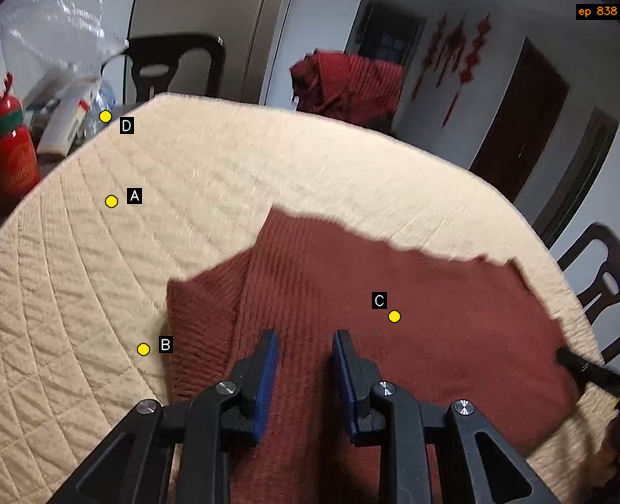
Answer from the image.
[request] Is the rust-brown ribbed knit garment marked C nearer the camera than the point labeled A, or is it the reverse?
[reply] The rust-brown ribbed knit garment marked C
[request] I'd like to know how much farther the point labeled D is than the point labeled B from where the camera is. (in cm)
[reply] 18.4 centimeters
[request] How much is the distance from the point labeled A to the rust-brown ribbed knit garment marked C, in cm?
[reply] 24.2 centimeters
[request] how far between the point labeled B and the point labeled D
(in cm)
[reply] 41.3 centimeters
